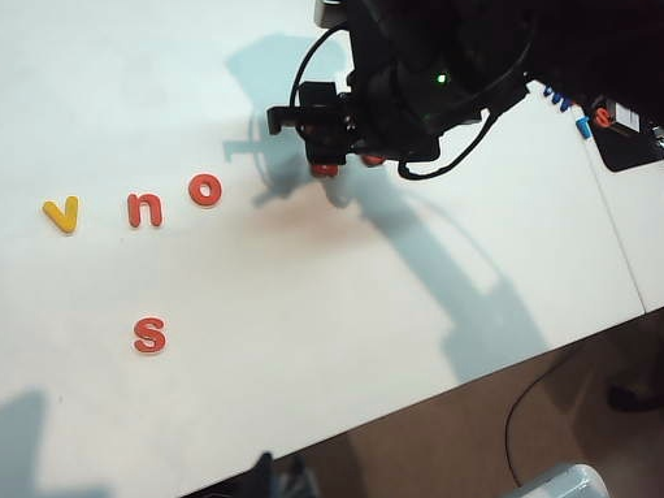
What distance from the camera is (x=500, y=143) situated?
61.0 centimetres

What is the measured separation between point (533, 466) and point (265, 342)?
1.185 metres

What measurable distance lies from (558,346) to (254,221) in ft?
1.051

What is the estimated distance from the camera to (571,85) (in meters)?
0.263

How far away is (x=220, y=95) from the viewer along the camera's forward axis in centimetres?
48.3

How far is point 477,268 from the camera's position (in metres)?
0.554

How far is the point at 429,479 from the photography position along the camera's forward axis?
1.285 metres

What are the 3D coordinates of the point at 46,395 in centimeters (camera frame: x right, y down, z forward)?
(-18.1, 9.3, 37.8)

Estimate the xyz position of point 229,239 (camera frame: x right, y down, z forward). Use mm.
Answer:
(-79, -7, 455)

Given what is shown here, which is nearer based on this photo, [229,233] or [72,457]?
[72,457]

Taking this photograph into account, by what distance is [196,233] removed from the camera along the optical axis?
0.446m

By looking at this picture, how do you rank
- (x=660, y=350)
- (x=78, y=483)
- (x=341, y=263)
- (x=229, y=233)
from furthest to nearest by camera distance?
1. (x=660, y=350)
2. (x=341, y=263)
3. (x=229, y=233)
4. (x=78, y=483)

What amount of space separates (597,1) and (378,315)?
30.9cm

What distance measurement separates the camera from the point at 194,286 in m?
0.435

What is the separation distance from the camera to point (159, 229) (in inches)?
17.10

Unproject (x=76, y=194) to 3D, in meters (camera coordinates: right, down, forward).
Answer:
(-0.179, -0.038, 0.416)

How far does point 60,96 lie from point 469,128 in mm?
376

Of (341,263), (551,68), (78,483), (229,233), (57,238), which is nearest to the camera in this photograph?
(551,68)

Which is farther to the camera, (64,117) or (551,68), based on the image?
(64,117)

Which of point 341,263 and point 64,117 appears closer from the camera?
point 64,117

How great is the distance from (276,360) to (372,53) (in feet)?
0.762

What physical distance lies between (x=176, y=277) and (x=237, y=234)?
0.191 feet

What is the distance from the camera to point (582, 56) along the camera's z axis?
0.824 feet
